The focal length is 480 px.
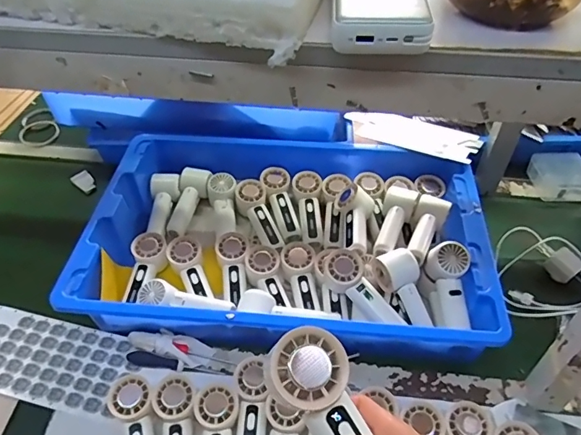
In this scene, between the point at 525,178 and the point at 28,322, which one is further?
the point at 525,178

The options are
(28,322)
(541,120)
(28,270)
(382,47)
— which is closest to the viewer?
(382,47)

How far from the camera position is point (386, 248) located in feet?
2.524

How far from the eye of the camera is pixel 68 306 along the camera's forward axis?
695 millimetres

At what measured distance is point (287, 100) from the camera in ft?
1.334

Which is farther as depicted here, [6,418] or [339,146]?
[339,146]

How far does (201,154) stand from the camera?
1018 mm

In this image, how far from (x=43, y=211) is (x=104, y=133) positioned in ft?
0.697

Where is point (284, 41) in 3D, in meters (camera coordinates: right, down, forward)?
(-0.005, -0.132, 0.355)

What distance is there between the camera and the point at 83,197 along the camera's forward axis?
1039 millimetres

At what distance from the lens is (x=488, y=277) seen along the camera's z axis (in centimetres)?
70.5

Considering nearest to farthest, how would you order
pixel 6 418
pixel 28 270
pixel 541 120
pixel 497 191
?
pixel 541 120, pixel 6 418, pixel 28 270, pixel 497 191

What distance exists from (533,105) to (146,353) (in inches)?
23.93

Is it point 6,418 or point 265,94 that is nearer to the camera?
point 265,94

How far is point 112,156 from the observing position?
3.505ft

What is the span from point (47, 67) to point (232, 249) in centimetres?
45.4

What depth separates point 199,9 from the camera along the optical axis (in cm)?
35.7

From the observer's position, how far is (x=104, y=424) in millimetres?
656

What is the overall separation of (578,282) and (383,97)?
0.637 metres

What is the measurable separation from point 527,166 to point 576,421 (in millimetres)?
550

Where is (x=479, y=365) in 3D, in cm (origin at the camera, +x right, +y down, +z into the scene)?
(28.2, 22.1, 70.8)

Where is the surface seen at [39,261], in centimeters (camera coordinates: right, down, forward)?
(-47.7, 8.3, 90.5)

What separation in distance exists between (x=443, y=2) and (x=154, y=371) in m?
0.612
